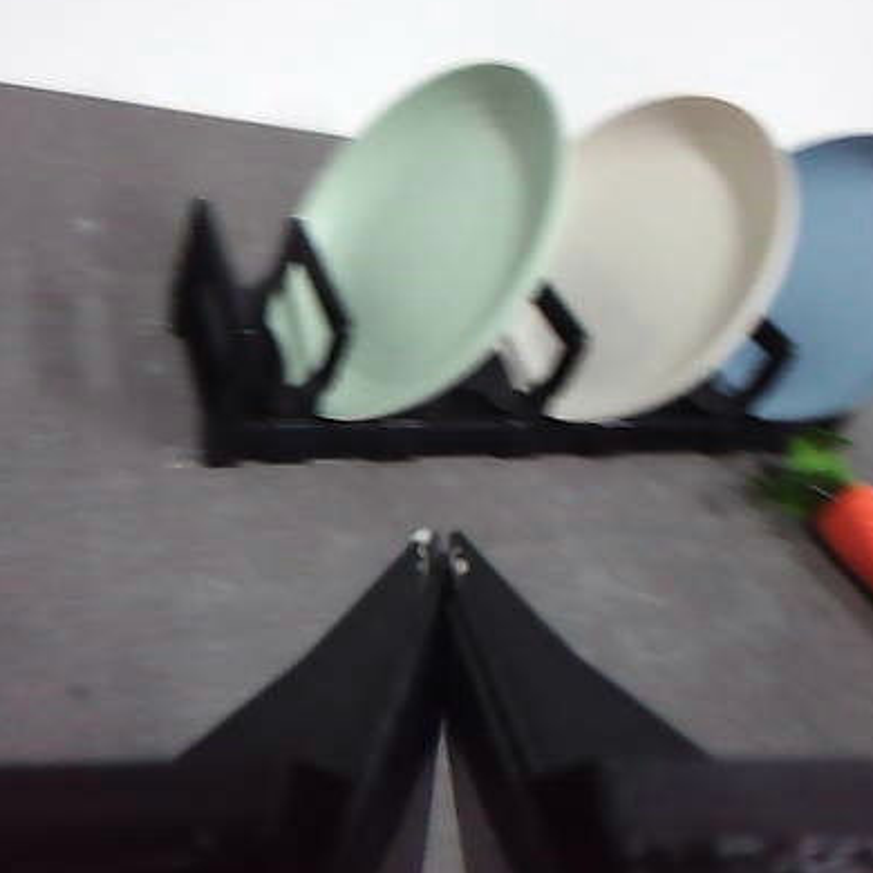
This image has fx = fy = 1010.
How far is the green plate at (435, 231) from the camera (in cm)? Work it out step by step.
Real size ≈ 18.8 cm
Edge pixels: (313, 393), (533, 80)
Apparent size = √((533 - 313)² + (393 - 80)²) = 383 px
Depth = focal length × real size / apparent size = 1010 × 18.8 / 383 = 49.6 cm
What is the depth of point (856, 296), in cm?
62.1
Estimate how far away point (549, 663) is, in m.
0.095
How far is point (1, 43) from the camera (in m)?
0.726
